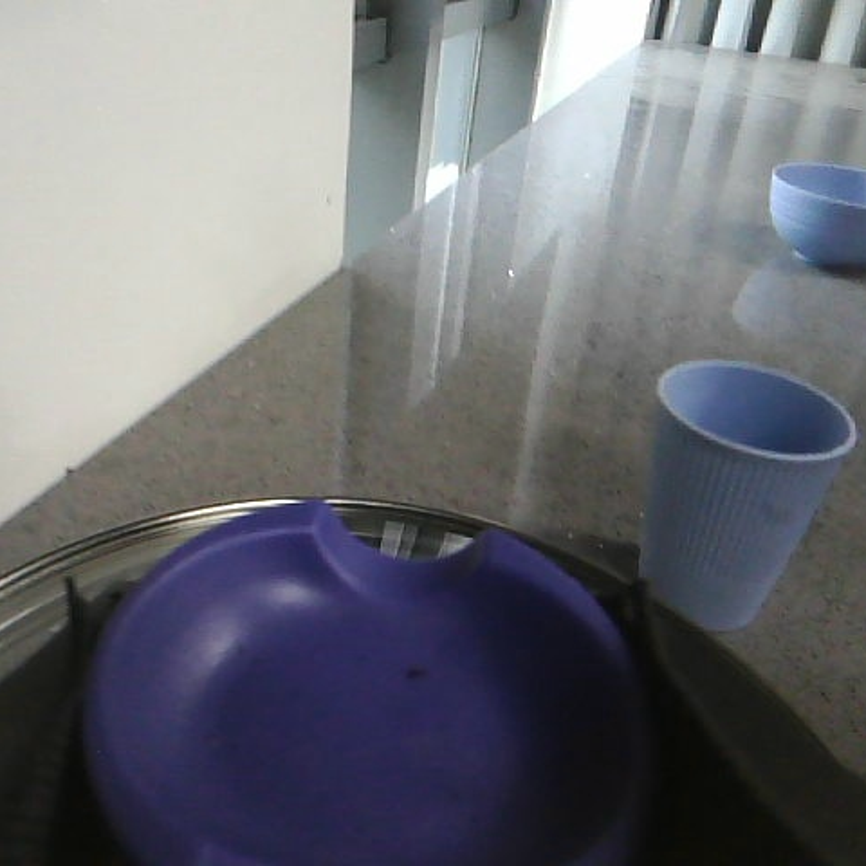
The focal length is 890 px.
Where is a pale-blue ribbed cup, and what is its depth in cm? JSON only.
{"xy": [722, 414], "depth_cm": 43.1}
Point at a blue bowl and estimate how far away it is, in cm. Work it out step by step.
Position in the image: (309, 695)
Edge pixels: (91, 683), (639, 683)
Size in the image = 639 - 91 = 548 px
Actual size ≈ 5.5 cm
Depth = focal length · actual size / size in the image = 890 · 5.5 / 548 = 8.9 cm
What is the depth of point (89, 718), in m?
0.085
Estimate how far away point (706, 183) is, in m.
1.106
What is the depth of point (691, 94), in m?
1.642
